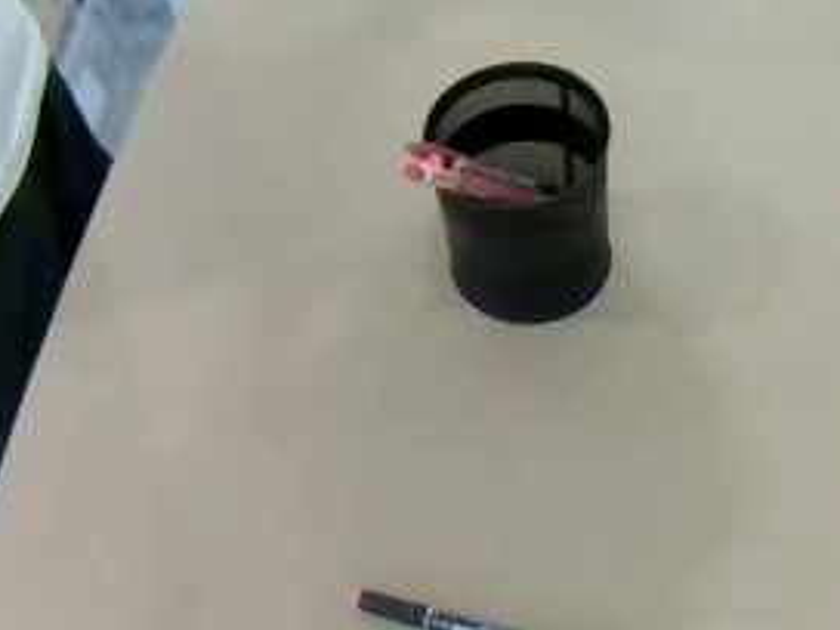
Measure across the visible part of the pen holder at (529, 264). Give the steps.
Real size ≈ 12.5 cm
Edges: (517, 63), (517, 322)
Size in the image = 322 - 63 = 259 px
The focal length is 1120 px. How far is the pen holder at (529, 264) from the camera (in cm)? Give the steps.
Distance from the camera = focal length × real size / size in the image = 1120 × 12.5 / 259 = 54.1 cm
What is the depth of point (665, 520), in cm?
50.6
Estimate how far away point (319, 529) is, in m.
0.514
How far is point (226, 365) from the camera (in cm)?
55.2
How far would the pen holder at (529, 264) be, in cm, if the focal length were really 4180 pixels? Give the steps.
Distance from the camera = focal length × real size / size in the image = 4180 × 12.5 / 259 = 201.7 cm
